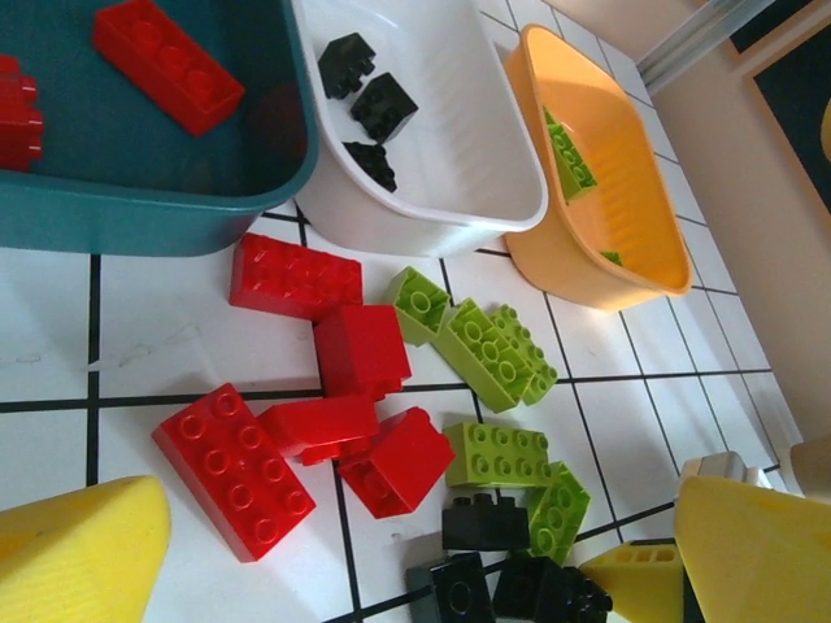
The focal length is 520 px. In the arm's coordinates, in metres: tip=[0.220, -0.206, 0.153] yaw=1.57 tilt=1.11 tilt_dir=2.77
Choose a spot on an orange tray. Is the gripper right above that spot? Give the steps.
Orange tray: pixel (625, 217)
Spot straight below the gripper: (195, 554)
Gap right in the picture ≈ 0.313 m
Gap up in the picture ≈ 0.298 m
Picture right, in the arm's axes = (cos(yaw), sin(yaw)) = (cos(1.57), sin(1.57)) = (0.001, 1.000)
Picture up, in the arm's axes = (-sin(yaw), cos(yaw)) = (-1.000, 0.001)
Move = gap right × picture right + gap up × picture up = 0.313 × (0.001, 1.000) + 0.298 × (-1.000, 0.001) = (-0.298, 0.313) m
New position = tip + move = (0.220, -0.206) + (-0.298, 0.313) = (-0.078, 0.107) m
Length of the move = √((-0.298)² + 0.313²) = 0.432 m
Lined up (within 0.02 m)? 0.432 ≥ 0.02, so no
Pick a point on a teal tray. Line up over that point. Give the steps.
Teal tray: pixel (131, 156)
Spot straight below the gripper: (195, 554)
Gap right in the picture ≈ -0.067 m
Gap up in the picture ≈ 0.168 m
Picture right, in the arm's axes = (cos(yaw), sin(yaw)) = (cos(1.57), sin(1.57)) = (0.001, 1.000)
Picture up, in the arm's axes = (-sin(yaw), cos(yaw)) = (-1.000, 0.001)
Move = gap right × picture right + gap up × picture up = -0.067 × (0.001, 1.000) + 0.168 × (-1.000, 0.001) = (-0.168, -0.067) m
New position = tip + move = (0.220, -0.206) + (-0.168, -0.067) = (0.052, -0.273) m
Length of the move = √((-0.168)² + (-0.067)²) = 0.181 m
Lined up before the move (within 0.02 m)? 0.181 ≥ 0.02, so no
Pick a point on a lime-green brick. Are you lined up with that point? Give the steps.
Lime-green brick: pixel (495, 454)
Spot straight below the gripper: (195, 554)
Gap right in the picture ≈ 0.141 m
Gap up in the picture ≈ 0.056 m
Picture right, in the arm's axes = (cos(yaw), sin(yaw)) = (cos(1.57), sin(1.57)) = (0.001, 1.000)
Picture up, in the arm's axes = (-sin(yaw), cos(yaw)) = (-1.000, 0.001)
Move = gap right × picture right + gap up × picture up = 0.141 × (0.001, 1.000) + 0.056 × (-1.000, 0.001) = (-0.056, 0.141) m
New position = tip + move = (0.220, -0.206) + (-0.056, 0.141) = (0.164, -0.065) m
Length of the move = √((-0.056)² + 0.141²) = 0.152 m
Lined up (within 0.02 m)? 0.152 ≥ 0.02, so no
